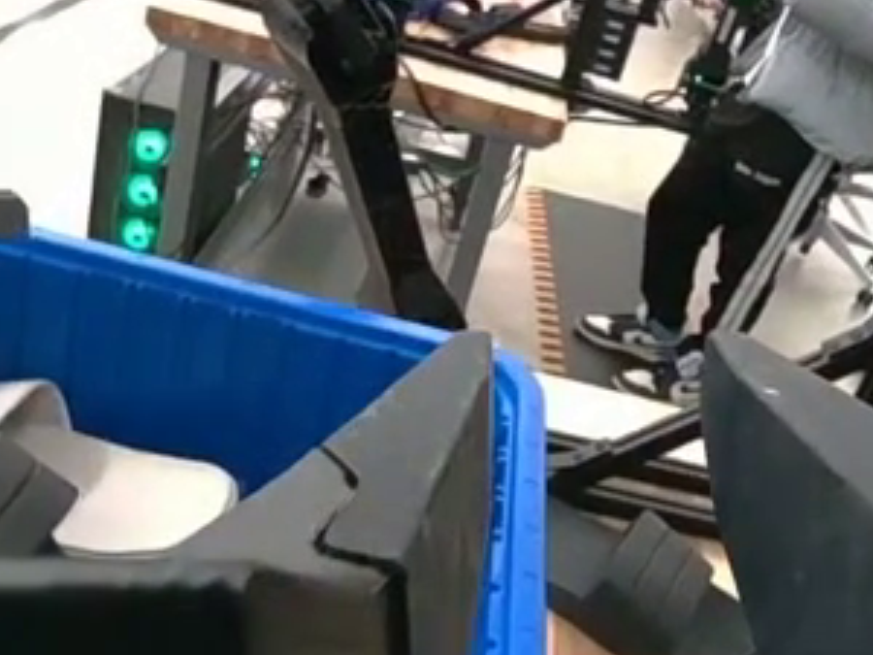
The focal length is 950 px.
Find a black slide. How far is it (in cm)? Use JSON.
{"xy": [635, 592], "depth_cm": 65.5}
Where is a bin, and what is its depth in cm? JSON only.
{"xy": [210, 368], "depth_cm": 58.1}
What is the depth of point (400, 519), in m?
0.064
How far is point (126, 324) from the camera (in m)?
0.572
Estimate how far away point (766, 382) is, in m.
0.090
